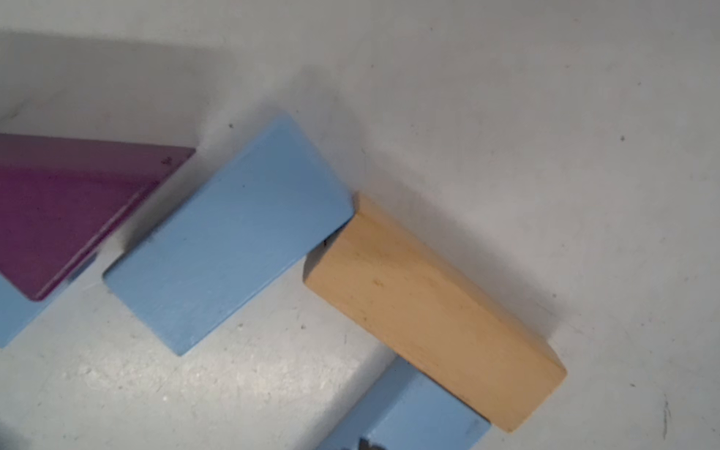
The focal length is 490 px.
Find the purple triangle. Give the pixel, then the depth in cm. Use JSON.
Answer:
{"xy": [26, 205], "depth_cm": 10.3}

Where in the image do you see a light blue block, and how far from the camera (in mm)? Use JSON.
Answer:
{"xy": [429, 428], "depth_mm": 144}

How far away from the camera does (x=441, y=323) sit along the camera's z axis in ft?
0.435

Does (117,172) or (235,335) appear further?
(235,335)

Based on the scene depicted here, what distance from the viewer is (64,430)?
0.509ft

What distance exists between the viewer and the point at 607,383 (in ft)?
0.525

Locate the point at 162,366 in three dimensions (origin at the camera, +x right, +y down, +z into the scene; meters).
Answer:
(-0.060, 0.039, 0.150)

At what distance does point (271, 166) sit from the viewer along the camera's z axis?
11.6 cm

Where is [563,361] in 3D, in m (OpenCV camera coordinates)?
(0.063, 0.039, 0.157)

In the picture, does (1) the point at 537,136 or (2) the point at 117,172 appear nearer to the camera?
(2) the point at 117,172

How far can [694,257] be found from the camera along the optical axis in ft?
0.485

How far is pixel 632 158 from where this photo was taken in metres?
0.137

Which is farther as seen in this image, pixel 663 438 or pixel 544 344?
pixel 663 438

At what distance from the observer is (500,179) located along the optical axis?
0.137 meters

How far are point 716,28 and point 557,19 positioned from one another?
0.043 metres

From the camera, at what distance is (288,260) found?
12.4 centimetres

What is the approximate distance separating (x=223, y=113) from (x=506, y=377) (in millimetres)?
102

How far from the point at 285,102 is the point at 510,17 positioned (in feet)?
0.202

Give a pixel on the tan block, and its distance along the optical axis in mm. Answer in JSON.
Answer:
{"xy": [436, 314], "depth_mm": 132}

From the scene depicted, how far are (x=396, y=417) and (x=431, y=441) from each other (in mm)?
12
